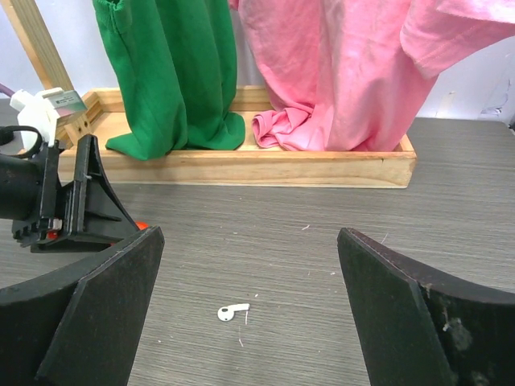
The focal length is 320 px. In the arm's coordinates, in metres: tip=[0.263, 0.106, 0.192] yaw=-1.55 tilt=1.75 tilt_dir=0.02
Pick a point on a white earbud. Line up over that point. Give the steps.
White earbud: pixel (226, 313)
Spot straight below the gripper: (262, 382)
Gap right in the picture ≈ -0.035 m
Gap up in the picture ≈ 0.062 m
Picture right, in the arm's axes = (cos(yaw), sin(yaw)) = (cos(-1.55), sin(-1.55)) = (0.021, -1.000)
Picture up, in the arm's axes = (-sin(yaw), cos(yaw)) = (1.000, 0.021)
Move = gap right · picture right + gap up · picture up = -0.035 · (0.021, -1.000) + 0.062 · (1.000, 0.021) = (0.061, 0.036) m
New position = tip + move = (0.263, 0.106) + (0.061, 0.036) = (0.324, 0.142) m
Distance to move = √(0.061² + 0.036²) = 0.071 m
Lined up already (within 0.02 m)? 0.071 ≥ 0.02, so no
